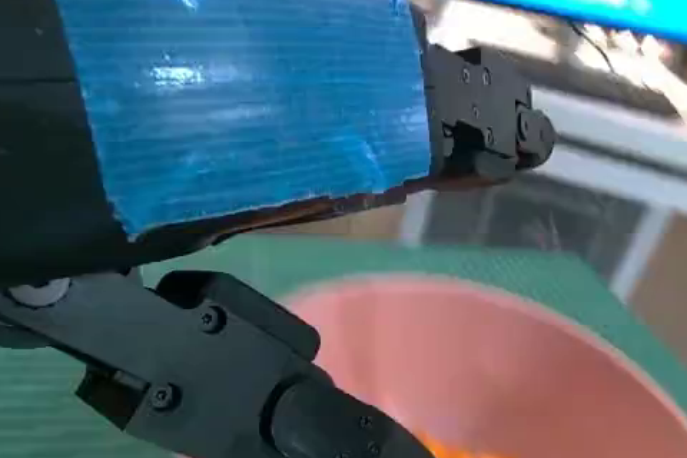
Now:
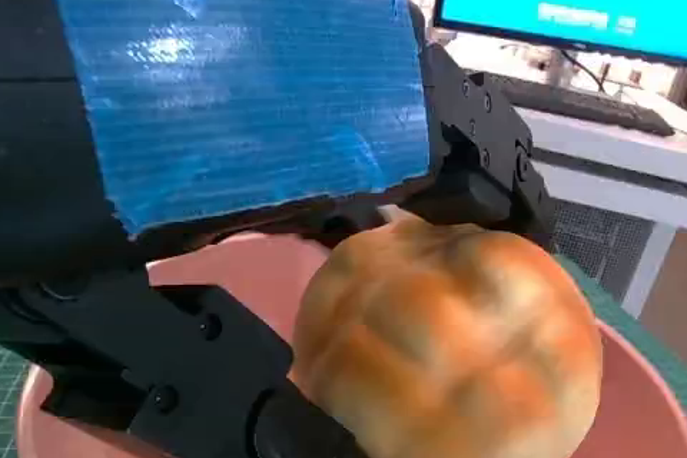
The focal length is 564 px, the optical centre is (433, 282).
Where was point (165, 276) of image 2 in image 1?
hidden
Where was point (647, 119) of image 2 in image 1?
[651, 97]
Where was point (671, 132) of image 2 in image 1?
[674, 111]
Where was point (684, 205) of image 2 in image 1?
[681, 190]
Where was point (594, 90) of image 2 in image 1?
[602, 66]
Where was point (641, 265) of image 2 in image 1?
[636, 241]
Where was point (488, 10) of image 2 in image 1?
out of view
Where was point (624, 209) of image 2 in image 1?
[626, 192]
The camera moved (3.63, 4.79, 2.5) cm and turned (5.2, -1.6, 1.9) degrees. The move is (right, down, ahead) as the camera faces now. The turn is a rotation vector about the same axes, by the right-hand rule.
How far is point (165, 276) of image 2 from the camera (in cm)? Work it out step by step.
In image 1: hidden, so can't triangulate
Depth ≈ 19.9 cm
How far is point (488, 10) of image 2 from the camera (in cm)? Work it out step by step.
In image 1: out of view, so can't triangulate
Depth ≈ 108.1 cm
